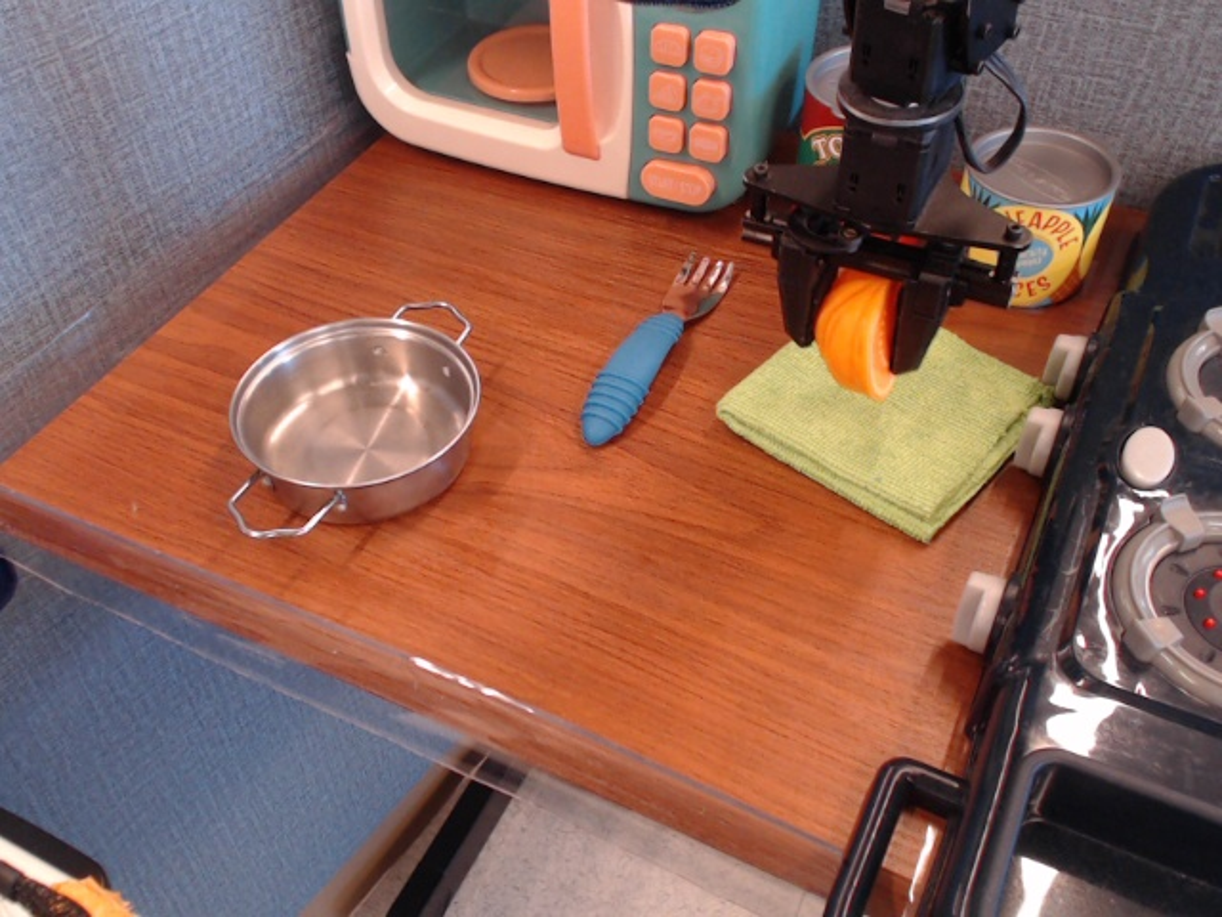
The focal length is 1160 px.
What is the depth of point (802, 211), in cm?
43.1
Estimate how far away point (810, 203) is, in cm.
41.9
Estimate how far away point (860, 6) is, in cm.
36.2
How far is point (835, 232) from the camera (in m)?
0.434
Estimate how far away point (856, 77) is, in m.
0.378
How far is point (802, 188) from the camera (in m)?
0.423
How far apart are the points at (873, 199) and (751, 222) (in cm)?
5.5
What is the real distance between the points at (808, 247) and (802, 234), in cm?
0.5
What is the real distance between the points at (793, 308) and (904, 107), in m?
0.097
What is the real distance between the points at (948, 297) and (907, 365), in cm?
3.8
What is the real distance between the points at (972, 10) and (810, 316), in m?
0.138
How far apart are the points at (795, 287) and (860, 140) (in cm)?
6.7
